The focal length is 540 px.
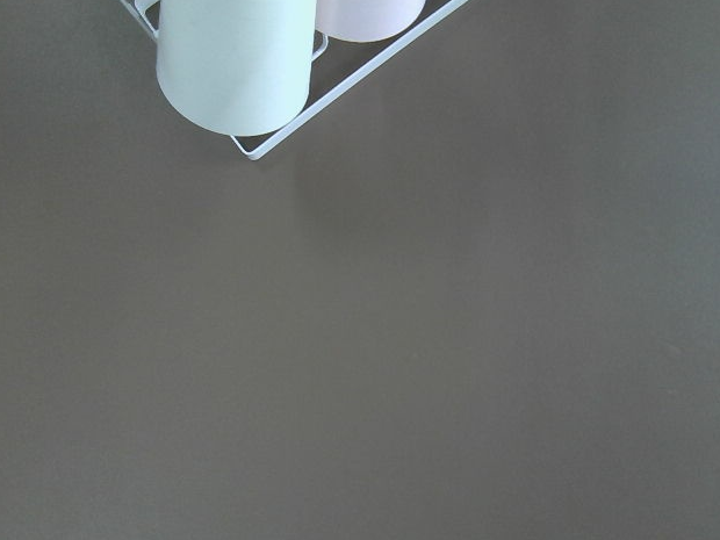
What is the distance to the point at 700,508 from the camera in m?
0.30

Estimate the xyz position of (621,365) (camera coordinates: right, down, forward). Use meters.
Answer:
(0.150, 0.055, 0.309)

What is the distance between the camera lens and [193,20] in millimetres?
201

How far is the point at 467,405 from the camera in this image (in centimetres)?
30.6

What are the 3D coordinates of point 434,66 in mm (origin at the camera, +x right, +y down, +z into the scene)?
(44, -119, 318)

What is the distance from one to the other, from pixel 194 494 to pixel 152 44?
0.855 feet

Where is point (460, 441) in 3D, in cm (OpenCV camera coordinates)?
(5.7, 9.7, 30.5)

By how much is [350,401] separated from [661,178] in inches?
8.77

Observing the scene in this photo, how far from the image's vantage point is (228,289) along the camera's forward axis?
1.014 ft

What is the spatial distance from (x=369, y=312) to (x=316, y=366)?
43 mm

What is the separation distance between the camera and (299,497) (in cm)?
30.1

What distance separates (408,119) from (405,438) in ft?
0.60

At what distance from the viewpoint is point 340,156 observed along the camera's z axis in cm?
31.4

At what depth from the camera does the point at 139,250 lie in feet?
1.02

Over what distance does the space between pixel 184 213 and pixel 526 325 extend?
0.680 ft

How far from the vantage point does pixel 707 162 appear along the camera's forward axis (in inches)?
12.47

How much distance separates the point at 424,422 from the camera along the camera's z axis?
12.01 inches

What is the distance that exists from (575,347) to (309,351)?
5.99 inches
